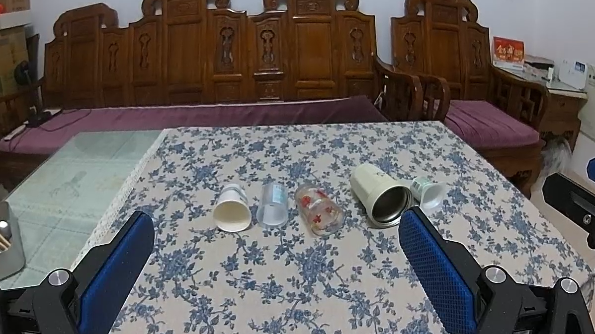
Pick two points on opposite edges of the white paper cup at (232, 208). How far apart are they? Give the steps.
Physical size ≈ 7.0 cm
Endpoints: (212, 215), (248, 203)
Size in pixels = √((248 - 212)² + (215 - 203)²) = 38 px
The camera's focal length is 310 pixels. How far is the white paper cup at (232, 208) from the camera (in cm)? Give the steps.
Depth = focal length × physical size / size in pixels = 310 × 7.0 / 38 = 57.1 cm
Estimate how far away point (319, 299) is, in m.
0.396
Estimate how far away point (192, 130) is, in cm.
98.4
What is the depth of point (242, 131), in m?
0.974
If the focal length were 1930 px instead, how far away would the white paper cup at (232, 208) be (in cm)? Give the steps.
Depth = focal length × physical size / size in pixels = 1930 × 7.0 / 38 = 355.5 cm
